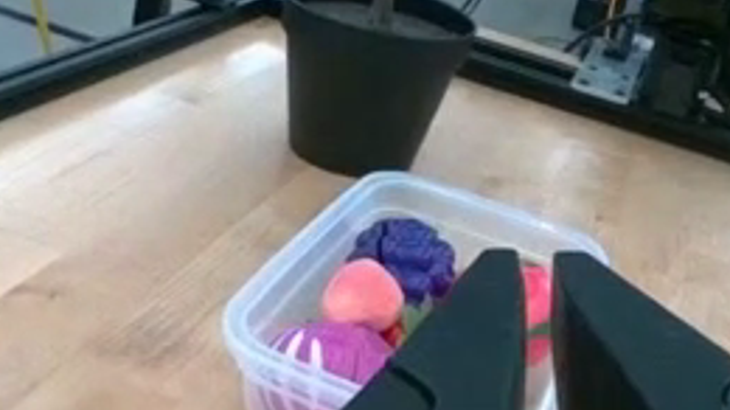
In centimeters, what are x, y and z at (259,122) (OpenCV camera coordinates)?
(-6.8, -5.5, 60.7)

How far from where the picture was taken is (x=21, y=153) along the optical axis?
1.676 ft

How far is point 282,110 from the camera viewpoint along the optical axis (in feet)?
2.081

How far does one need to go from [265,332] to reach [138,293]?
93mm

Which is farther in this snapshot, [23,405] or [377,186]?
[377,186]

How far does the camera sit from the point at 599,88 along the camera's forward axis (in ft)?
2.501

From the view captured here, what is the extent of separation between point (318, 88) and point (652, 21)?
33.9 cm

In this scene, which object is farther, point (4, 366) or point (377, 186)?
point (377, 186)

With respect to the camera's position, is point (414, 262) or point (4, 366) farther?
point (414, 262)

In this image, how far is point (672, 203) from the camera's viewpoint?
624mm

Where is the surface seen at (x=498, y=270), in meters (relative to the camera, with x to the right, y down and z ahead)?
(0.015, 0.007, 0.099)

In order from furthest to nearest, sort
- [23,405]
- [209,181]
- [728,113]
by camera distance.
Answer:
[728,113] > [209,181] > [23,405]

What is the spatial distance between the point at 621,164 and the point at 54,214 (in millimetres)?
404

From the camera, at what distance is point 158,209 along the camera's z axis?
1.588ft

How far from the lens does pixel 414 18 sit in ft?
1.977

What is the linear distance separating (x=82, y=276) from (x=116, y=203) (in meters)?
0.068

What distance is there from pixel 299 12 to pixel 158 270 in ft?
0.589

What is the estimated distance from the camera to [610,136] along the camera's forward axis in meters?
0.724

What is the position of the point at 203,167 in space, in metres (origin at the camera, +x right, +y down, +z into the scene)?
(-0.091, -0.023, 0.536)

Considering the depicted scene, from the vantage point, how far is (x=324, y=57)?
20.76 inches

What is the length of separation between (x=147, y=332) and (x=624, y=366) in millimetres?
339

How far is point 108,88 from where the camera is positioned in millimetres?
607

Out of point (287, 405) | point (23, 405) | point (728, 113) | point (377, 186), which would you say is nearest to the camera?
point (287, 405)
